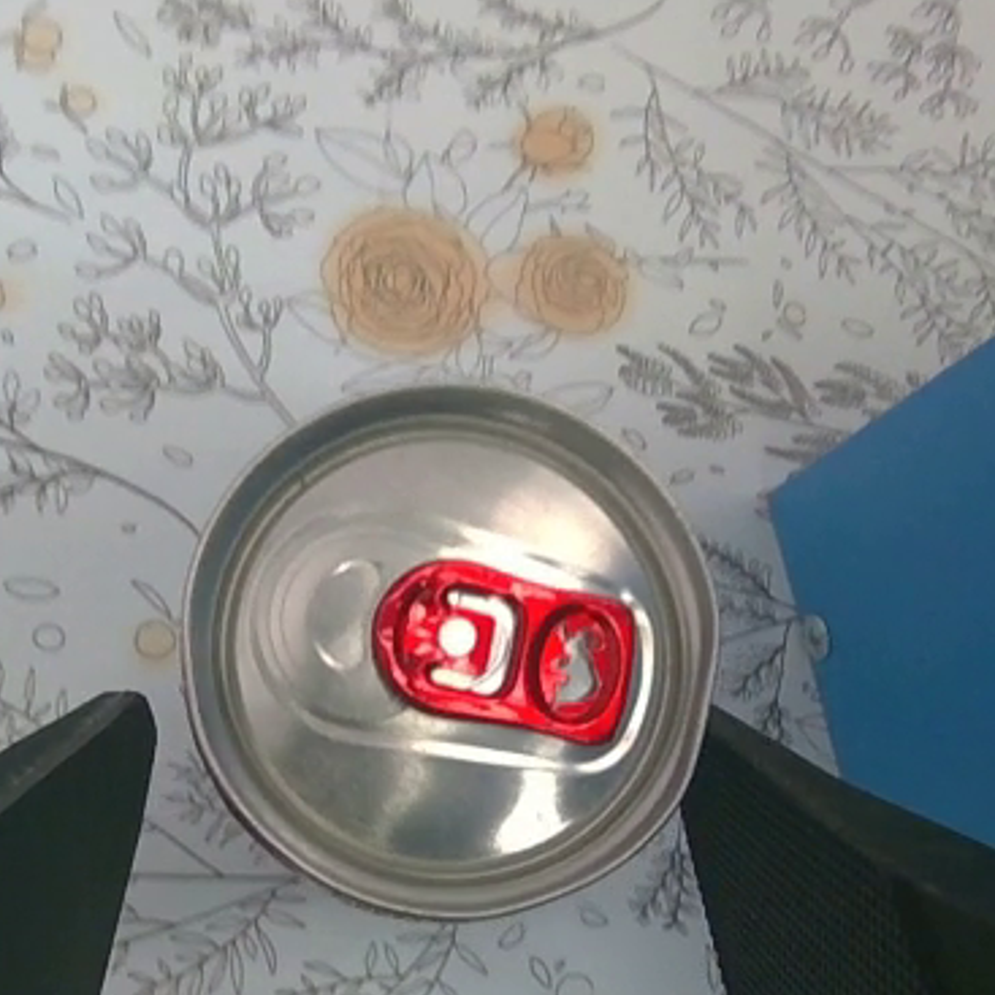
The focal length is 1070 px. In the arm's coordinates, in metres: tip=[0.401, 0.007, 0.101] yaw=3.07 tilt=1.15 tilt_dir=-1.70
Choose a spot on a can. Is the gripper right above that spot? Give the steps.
Can: at (451, 622)
Spot straight below the gripper: (405, 721)
Offset right in the image ≈ -0.001 m
Offset up in the image ≈ 0.001 m
Image right, in the arm's axes = (cos(yaw), sin(yaw)) = (cos(3.07), sin(3.07)) = (-0.997, 0.072)
Image up, in the arm's axes = (-sin(yaw), cos(yaw)) = (-0.072, -0.997)
Move = offset right * image right + offset up * image up = -0.001 * (-0.997, 0.072) + 0.001 * (-0.072, -0.997) = (0.001, -0.001) m
New position = tip + move = (0.401, 0.007) + (0.001, -0.001) = (0.402, 0.006) m
Length of the move = sqrt(0.001^2 + (-0.001)^2) = 0.001 m
Lined up (within 0.02 m)? 0.001 < 0.02, so yes
